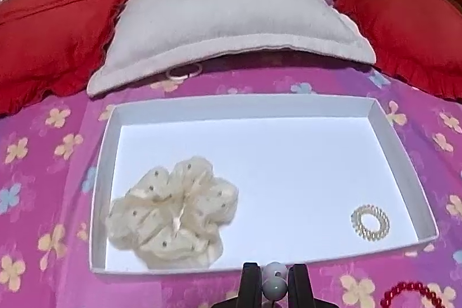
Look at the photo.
Is the cream scrunchie narrower than a width of 60mm? (yes/no)
No.
To reach the white tray near (411, 186), does the cream scrunchie need to go left or right, judging by the image?
Right.
Starting from the cream scrunchie, which way in the image do you go to reach the white pillow near (232, 12): up or down?
Up.
To get to the white tray near (411, 186), must the white pillow near (232, 12) move right or left in the picture?
Right.
To reach the white pillow near (232, 12) in this image, which way should the white tray near (411, 186) go vertically?
Up.
